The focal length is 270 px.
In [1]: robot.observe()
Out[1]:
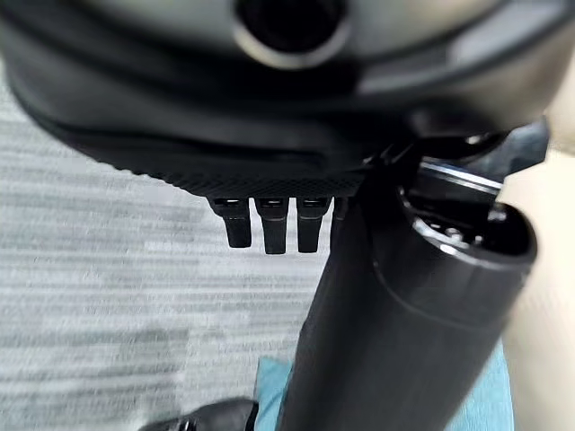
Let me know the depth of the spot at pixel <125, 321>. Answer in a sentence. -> From the lens, the spot at pixel <125, 321> is about 59.9 cm away.
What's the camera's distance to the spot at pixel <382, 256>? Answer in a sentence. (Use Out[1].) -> The camera's distance to the spot at pixel <382, 256> comes out to 6.1 cm.
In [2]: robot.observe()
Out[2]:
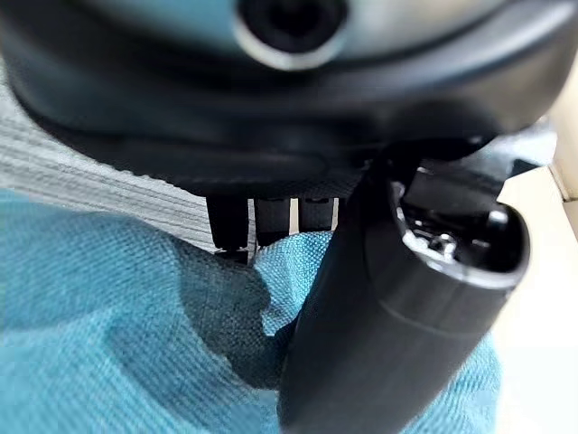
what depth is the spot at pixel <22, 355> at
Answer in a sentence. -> By my estimate, the spot at pixel <22, 355> is 8.3 cm from the camera.
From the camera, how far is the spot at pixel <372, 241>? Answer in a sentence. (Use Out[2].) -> The distance from the camera to the spot at pixel <372, 241> is 6.5 cm.
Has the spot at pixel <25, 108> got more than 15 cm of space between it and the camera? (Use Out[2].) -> No
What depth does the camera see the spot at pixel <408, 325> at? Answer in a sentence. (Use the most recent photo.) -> The depth at the spot at pixel <408, 325> is 6.5 cm.
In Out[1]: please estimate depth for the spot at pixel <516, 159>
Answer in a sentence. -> The z-distance from the camera to the spot at pixel <516, 159> is 6.2 cm.
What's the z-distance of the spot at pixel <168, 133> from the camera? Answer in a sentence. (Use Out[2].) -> The range from the camera to the spot at pixel <168, 133> is 6.2 cm.
